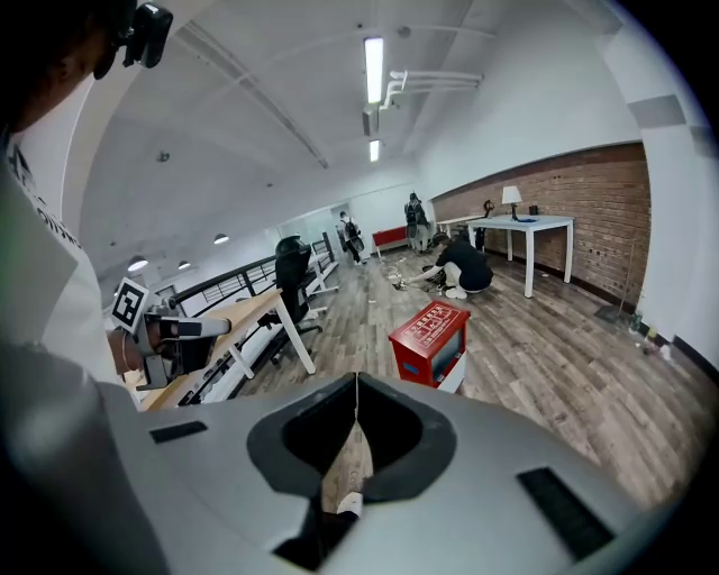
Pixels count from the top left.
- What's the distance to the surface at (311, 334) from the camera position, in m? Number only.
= 1.971
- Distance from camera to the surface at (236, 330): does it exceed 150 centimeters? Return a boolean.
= false
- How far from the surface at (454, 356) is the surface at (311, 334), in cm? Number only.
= 161.3
